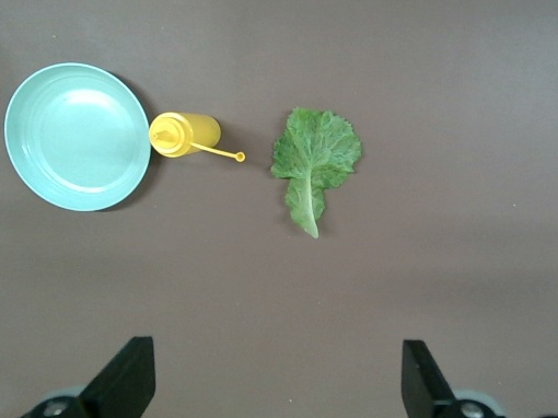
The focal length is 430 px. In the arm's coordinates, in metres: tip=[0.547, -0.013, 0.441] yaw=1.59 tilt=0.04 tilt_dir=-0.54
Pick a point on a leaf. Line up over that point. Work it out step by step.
Leaf: at (318, 149)
Where the gripper would land: (305, 193)
Offset right in the image ≈ 0.018 m
Offset up in the image ≈ 0.060 m
Image right, in the arm's axes = (cos(yaw), sin(yaw)) = (cos(1.59), sin(1.59)) = (-0.019, 1.000)
Image up, in the arm's axes = (-sin(yaw), cos(yaw)) = (-1.000, -0.019)
Move = offset right × image right + offset up × image up = 0.018 × (-0.019, 1.000) + 0.060 × (-1.000, -0.019) = (-0.060, 0.017) m
Goal = tip + move = (0.547, -0.013) + (-0.060, 0.017) = (0.487, 0.004) m
Distance to move = √((-0.060)² + 0.017²) = 0.062 m
Lined up before the move (within 0.02 m)? 0.062 ≥ 0.02, so no
